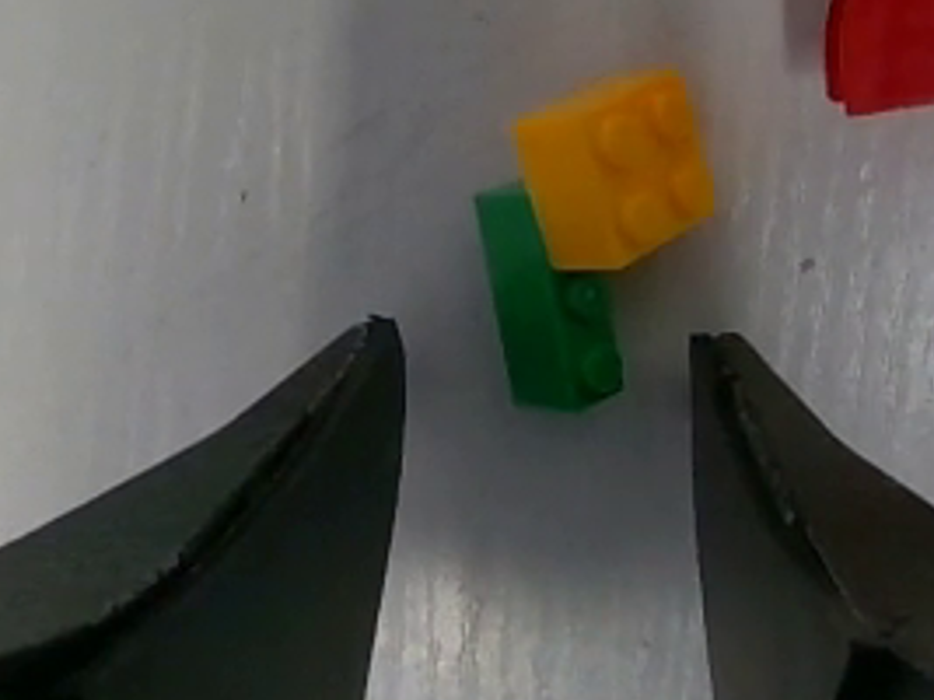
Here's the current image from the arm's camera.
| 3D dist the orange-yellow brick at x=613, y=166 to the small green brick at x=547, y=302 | 17 millimetres |
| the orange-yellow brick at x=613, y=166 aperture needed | 18 millimetres |
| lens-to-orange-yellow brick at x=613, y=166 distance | 137 millimetres |
